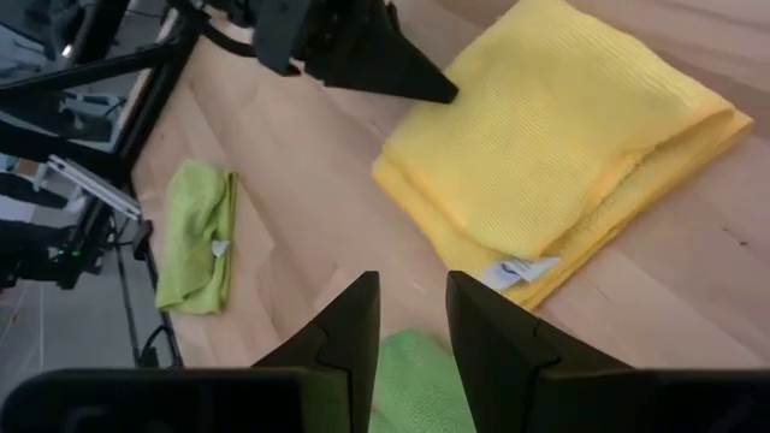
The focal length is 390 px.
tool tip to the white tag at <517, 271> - 4.9 inches.
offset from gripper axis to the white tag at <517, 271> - 2.6 inches to the right, 1.9 inches down.
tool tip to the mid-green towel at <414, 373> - 5.5 inches.
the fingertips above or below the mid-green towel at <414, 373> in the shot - Above.
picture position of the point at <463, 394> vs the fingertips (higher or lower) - Lower.
